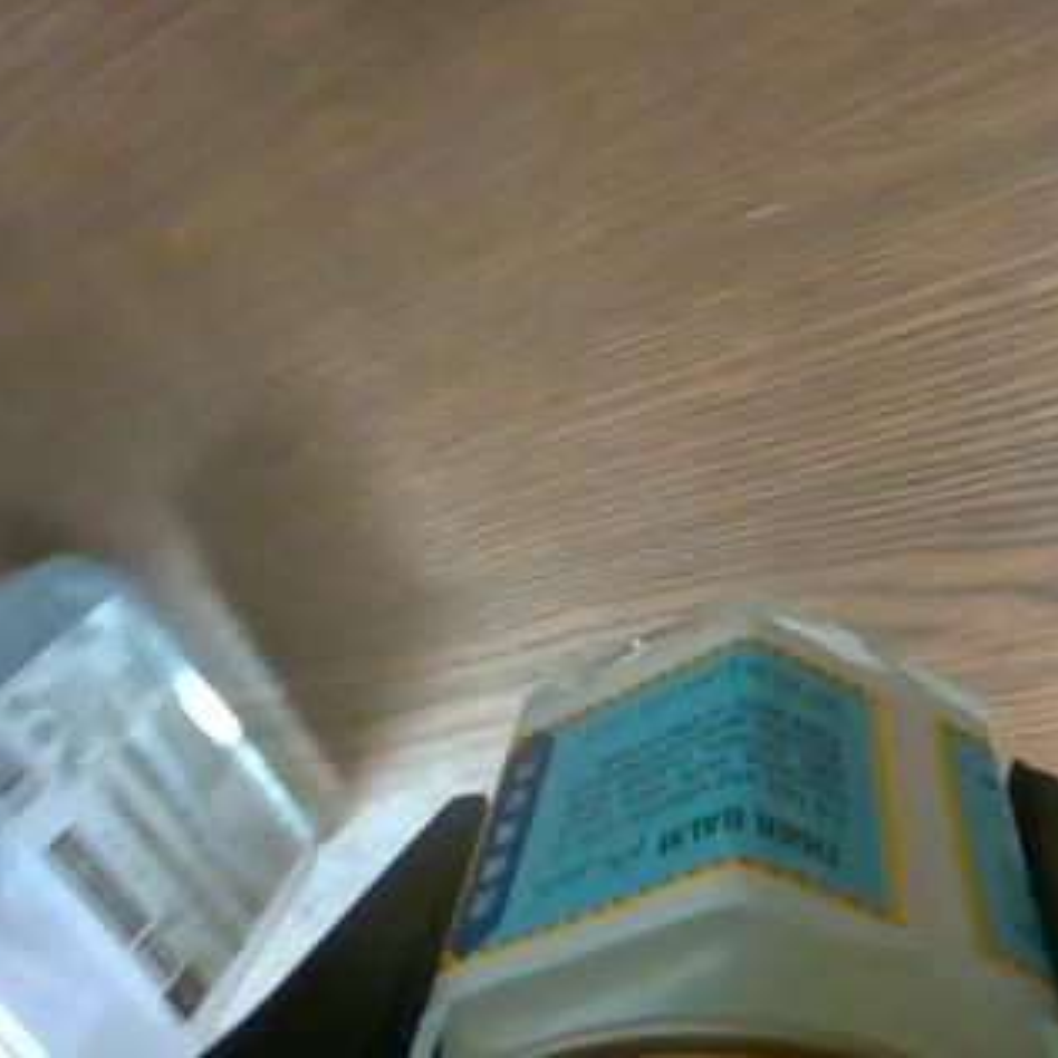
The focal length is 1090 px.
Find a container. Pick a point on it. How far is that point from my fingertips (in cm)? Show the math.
Where the fingertips would meet: at (681, 850), depth ~ 9.5 cm
Container: at (748, 888), depth ~ 6.5 cm
Ahead = object depth - fingertip depth = 6.5 - 9.5 = -3.0 cm
Right of the fingertips ~ 0.4 cm
Down from the fingertips ~ -0.8 cm
Straight-line distance = sqrt(ahead**2 + right**2 + down**2) = sqrt((-3.0)**2 + 0.4**2 + (-0.8)**2) = 3.1 cm
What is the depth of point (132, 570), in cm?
27.9
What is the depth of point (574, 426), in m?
0.223
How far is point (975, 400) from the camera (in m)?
0.197
